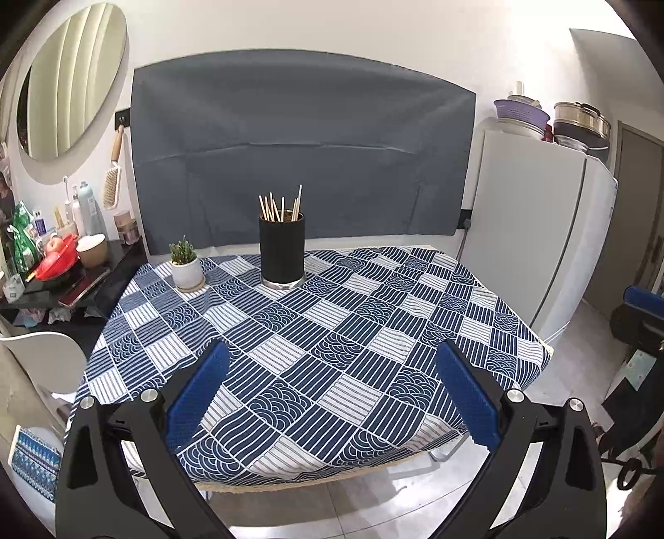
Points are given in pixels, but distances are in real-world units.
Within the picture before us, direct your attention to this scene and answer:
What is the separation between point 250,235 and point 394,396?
627 mm

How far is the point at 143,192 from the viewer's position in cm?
59.7

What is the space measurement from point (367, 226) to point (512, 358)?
0.622m

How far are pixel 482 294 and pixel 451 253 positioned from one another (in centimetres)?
46.9

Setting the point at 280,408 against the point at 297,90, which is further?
the point at 297,90

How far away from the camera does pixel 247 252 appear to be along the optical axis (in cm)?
79.6

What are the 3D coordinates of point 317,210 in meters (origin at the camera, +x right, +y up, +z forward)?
(-0.043, 0.191, 0.792)

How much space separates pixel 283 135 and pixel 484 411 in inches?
29.43

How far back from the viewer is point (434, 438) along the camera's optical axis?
1.044 ft

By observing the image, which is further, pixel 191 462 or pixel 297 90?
pixel 297 90

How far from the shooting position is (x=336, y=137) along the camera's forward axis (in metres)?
0.687

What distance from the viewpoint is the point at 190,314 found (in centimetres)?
47.8

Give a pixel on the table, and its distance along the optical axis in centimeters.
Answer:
(477, 332), 48.8 centimeters

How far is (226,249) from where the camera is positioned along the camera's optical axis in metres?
0.771

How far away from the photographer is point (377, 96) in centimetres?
64.7

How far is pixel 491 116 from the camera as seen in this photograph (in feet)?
2.492

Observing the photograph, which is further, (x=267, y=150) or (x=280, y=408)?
(x=267, y=150)

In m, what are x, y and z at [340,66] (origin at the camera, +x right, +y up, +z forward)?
(0.027, 0.597, 0.572)
